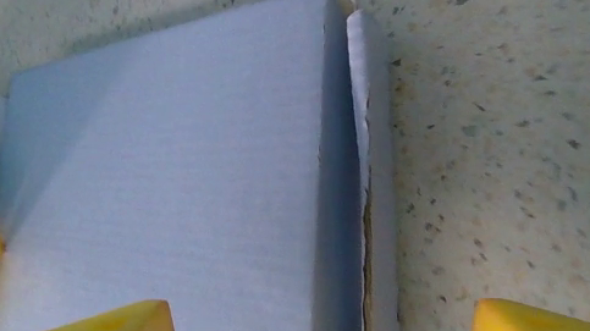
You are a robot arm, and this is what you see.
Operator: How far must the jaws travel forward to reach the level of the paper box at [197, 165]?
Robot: About 0.066 meters, forward only.
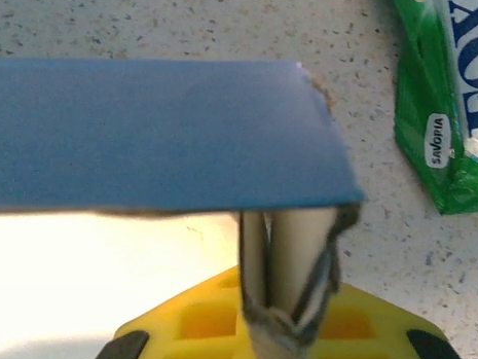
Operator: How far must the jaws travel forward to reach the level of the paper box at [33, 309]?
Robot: About 0.032 meters, forward only.
